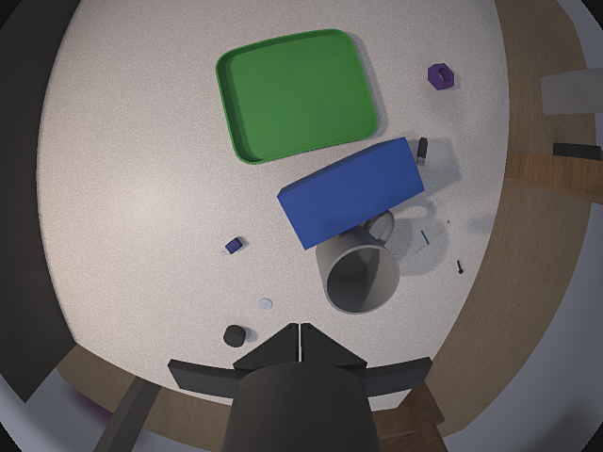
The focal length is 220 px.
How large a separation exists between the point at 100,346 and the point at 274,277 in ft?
1.894

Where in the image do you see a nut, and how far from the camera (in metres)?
[444,73], 0.239 metres

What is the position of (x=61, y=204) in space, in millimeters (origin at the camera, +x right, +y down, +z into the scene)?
(-505, -45, 274)

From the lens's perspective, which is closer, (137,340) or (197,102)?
(197,102)

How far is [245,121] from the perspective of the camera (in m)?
0.261

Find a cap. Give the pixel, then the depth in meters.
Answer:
(235, 336), 0.326 meters

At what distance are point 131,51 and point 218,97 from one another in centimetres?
21.6

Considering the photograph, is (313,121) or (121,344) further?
(121,344)

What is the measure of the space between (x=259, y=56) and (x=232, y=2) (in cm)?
13.0

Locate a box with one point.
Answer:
(350, 191)

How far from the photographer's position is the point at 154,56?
0.224 metres

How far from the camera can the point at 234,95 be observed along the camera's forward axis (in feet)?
0.822

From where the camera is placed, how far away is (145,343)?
0.360m

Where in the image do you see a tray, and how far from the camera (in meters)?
[294, 95], 0.254 meters

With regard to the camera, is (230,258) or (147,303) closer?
(230,258)

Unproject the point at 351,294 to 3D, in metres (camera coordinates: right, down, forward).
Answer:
(0.065, 0.088, 0.275)

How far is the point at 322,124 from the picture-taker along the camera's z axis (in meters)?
0.266

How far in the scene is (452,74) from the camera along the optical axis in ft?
0.748

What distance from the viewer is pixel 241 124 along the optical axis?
26.2cm

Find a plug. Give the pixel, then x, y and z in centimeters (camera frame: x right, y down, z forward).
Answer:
(232, 247), at (-9.5, 2.9, 29.6)

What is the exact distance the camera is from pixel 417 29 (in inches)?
8.84

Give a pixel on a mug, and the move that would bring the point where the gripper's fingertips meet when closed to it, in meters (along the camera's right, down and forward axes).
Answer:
(359,268), offset (0.087, 0.000, 0.192)

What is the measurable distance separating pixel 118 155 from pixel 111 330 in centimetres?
40.7
